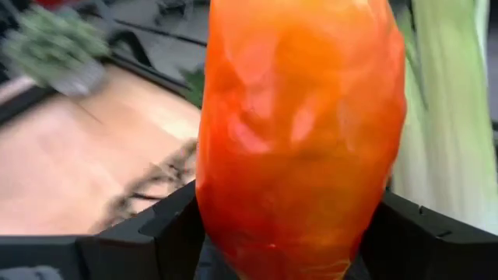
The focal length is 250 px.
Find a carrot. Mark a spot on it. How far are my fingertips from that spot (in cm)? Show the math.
Where the fingertips would meet: pixel (274, 184), depth ≈ 10.9 cm
Carrot: pixel (299, 117), depth ≈ 5.5 cm
Ahead = object depth − fingertip depth = 5.5 − 10.9 = -5.4 cm
Right of the fingertips ≈ 0.0 cm
Down from the fingertips ≈ -2.4 cm
Distance = √(ahead² + right² + down²) = √((-5.4)² + 0.0² + (-2.4)²) = 5.9 cm
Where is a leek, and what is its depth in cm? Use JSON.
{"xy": [450, 109], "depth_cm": 12.9}
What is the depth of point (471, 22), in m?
0.126
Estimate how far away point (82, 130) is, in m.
0.419
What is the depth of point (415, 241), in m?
0.063
